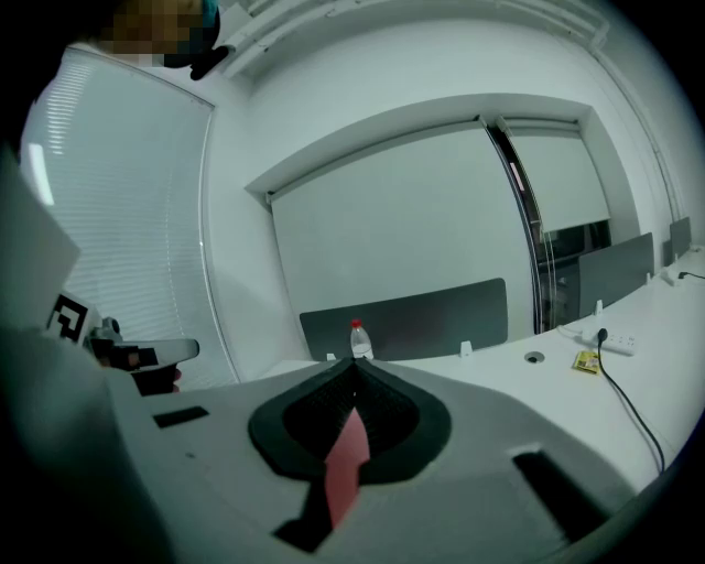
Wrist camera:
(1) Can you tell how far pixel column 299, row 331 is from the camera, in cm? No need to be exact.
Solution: 98cm.
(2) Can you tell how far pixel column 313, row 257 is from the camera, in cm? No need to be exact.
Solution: 87cm.
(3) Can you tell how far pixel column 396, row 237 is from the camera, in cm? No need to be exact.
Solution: 72cm.
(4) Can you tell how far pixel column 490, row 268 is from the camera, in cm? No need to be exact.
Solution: 59cm.
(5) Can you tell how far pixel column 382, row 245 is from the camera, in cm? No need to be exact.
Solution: 74cm.
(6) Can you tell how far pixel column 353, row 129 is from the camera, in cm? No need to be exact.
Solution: 62cm.
